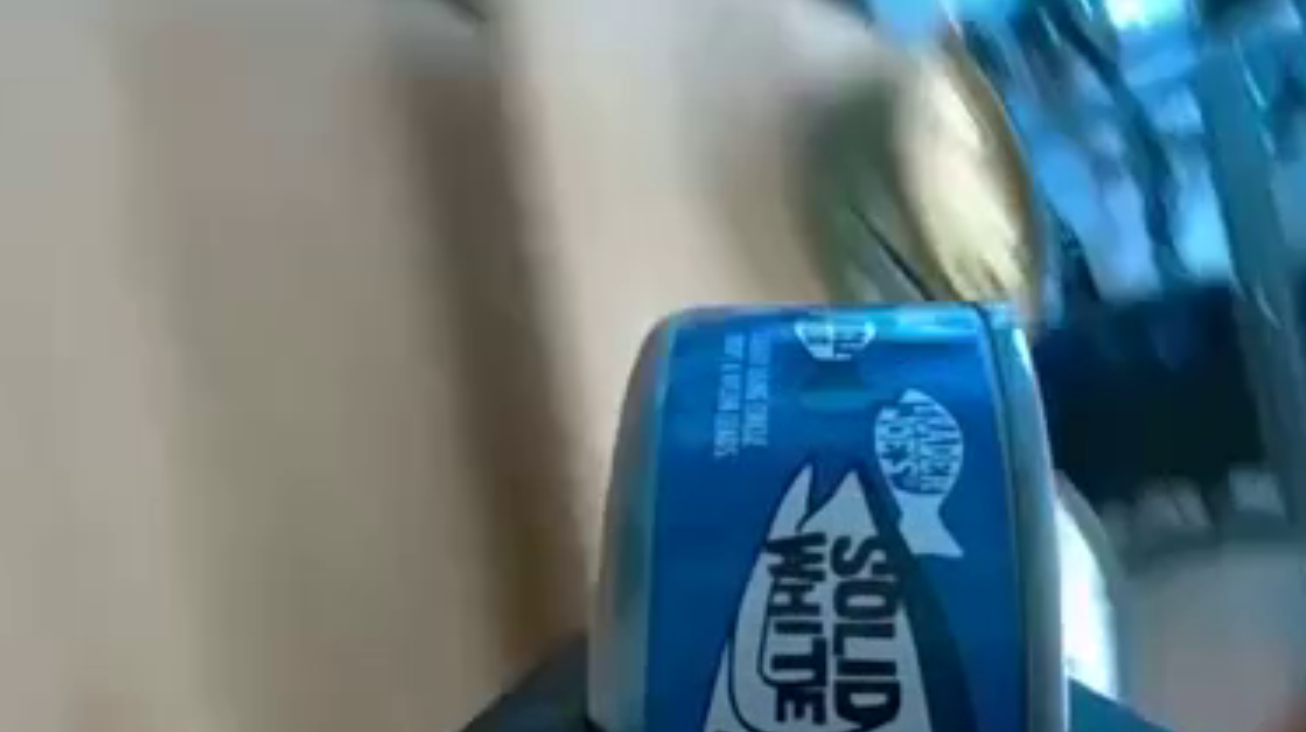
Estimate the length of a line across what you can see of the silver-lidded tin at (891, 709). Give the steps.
Real size ≈ 3.3 cm
Edges: (593, 709), (1062, 709)
Apparent size = 1062 − 593 = 469 px
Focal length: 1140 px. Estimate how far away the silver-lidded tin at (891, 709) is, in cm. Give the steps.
Depth = focal length × real size ÷ apparent size = 1140 × 3.3 ÷ 469 = 8.0 cm
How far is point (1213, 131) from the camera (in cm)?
279.0
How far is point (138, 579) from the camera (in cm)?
19.7
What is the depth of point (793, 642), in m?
0.078
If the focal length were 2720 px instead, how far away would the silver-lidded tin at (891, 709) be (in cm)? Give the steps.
Depth = focal length × real size ÷ apparent size = 2720 × 3.3 ÷ 469 = 19.1 cm
